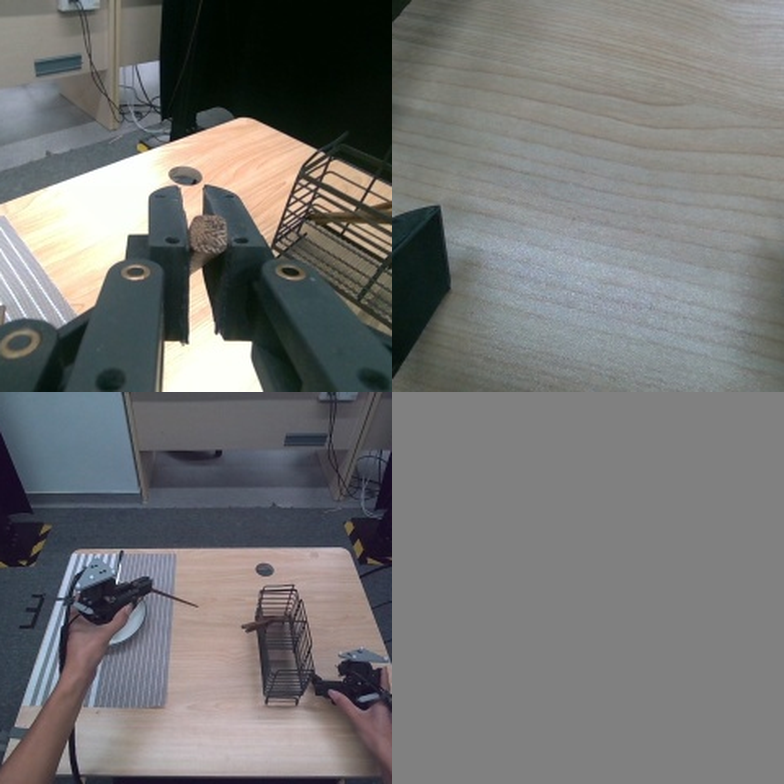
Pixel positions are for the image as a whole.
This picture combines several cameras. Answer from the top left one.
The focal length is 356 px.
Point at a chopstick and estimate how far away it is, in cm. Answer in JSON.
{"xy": [208, 234], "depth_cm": 8.4}
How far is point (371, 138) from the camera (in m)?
1.23
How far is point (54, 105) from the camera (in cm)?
207.6
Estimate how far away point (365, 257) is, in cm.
38.0
